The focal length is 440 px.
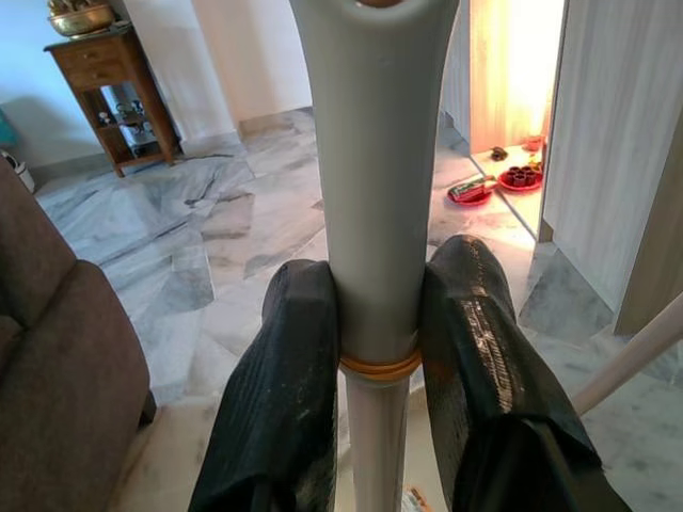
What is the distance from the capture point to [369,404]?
4.46 inches

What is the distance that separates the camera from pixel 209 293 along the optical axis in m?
1.356

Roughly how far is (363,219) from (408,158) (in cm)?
1.3

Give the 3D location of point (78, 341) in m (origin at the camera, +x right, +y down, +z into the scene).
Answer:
(-0.482, 0.160, 0.783)

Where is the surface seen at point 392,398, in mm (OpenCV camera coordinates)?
(12, 37, 112)

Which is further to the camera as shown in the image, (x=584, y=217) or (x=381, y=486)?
(x=584, y=217)

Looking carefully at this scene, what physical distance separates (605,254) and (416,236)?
3.384 feet

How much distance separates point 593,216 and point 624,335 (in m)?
0.278

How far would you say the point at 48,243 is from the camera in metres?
0.800

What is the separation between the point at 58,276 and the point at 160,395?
413 mm

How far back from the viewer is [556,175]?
43.19 inches

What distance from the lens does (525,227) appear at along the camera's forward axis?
1338 millimetres

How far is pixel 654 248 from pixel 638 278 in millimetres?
76

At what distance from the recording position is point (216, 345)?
1.172 m

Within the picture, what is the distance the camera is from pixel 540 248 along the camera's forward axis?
1.250 meters

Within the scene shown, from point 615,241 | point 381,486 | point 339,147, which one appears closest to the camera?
point 339,147

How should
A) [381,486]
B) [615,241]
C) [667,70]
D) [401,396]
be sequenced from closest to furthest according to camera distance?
[401,396] → [381,486] → [667,70] → [615,241]

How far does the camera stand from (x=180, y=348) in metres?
1.186

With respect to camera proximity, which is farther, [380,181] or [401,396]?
[401,396]

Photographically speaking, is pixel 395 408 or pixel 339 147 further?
pixel 395 408

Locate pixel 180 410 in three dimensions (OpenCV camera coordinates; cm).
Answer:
(-38.5, 36.8, 101.8)

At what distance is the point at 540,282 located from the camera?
114.6cm

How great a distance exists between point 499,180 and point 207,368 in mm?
1129
